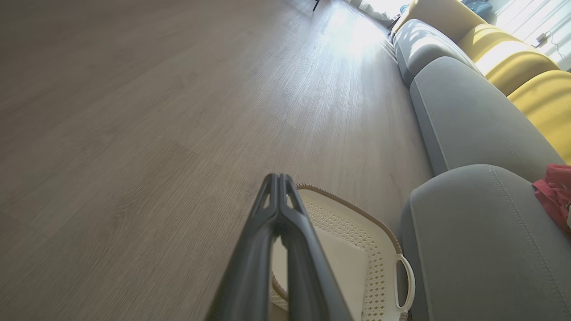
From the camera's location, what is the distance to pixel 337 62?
148.6 centimetres

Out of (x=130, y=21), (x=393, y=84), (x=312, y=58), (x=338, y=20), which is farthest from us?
(x=338, y=20)

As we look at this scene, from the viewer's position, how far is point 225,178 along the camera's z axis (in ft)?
1.94

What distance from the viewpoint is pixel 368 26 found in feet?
9.07

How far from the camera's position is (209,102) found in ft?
2.48

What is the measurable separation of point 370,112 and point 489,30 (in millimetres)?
1891

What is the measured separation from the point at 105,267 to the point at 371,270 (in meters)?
0.55

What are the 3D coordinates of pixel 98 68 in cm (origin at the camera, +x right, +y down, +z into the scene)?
(-57.4, -26.5, 65.6)

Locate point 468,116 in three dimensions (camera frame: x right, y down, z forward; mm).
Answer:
(836, -170, 960)

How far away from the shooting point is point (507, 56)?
5.231ft

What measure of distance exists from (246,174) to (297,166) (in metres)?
0.18

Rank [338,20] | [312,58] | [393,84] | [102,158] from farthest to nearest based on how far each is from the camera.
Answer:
[338,20]
[393,84]
[312,58]
[102,158]

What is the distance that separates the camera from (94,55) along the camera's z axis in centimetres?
68.3

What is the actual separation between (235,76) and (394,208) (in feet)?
2.66

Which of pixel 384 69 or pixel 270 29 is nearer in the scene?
pixel 270 29

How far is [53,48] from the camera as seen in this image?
0.63 meters

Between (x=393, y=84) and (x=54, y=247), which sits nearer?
(x=54, y=247)

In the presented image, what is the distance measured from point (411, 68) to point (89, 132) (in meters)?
1.98

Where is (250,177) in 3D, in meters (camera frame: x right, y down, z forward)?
(-0.094, 0.067, 0.627)

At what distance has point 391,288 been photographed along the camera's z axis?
44.8cm

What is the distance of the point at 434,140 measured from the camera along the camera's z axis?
3.620ft

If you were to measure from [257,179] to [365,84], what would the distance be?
114.6 centimetres

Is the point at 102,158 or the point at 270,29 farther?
the point at 270,29
